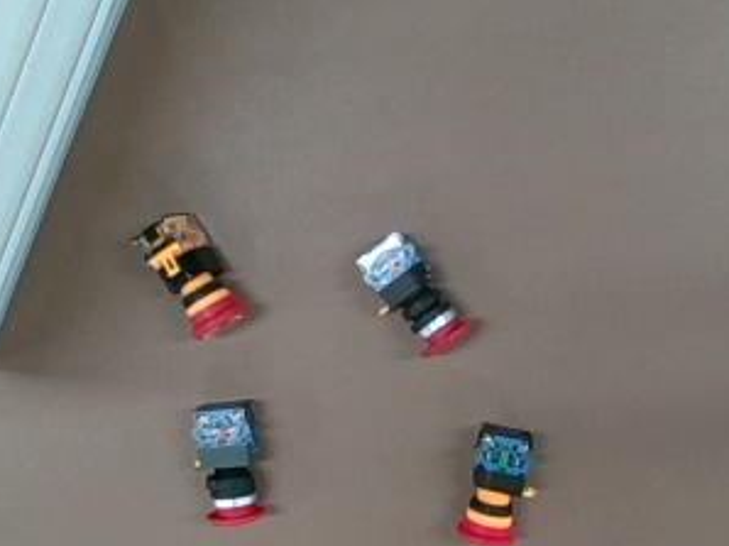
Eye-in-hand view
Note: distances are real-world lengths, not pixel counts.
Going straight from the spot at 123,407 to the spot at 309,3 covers 28.5 cm.
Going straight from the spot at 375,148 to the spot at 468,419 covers 18.5 cm.
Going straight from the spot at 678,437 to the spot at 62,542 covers 42.1 cm.
